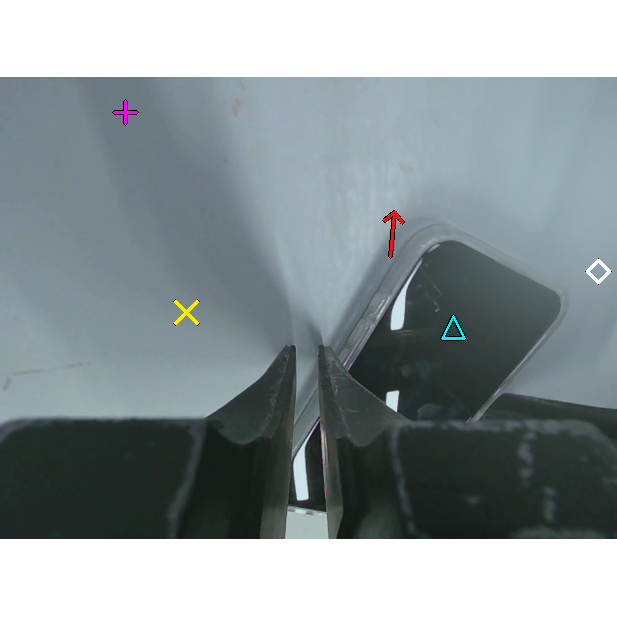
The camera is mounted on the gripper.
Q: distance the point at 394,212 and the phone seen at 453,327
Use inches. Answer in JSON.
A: {"estimate_in": 2}
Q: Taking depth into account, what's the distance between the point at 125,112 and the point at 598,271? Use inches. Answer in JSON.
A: {"estimate_in": 7}
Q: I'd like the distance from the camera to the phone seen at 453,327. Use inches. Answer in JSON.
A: {"estimate_in": 6}
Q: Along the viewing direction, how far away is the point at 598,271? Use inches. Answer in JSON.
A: {"estimate_in": 6}
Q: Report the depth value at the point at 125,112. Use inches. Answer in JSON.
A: {"estimate_in": 4}
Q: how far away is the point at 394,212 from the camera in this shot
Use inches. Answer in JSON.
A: {"estimate_in": 5}
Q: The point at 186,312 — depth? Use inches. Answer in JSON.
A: {"estimate_in": 5}
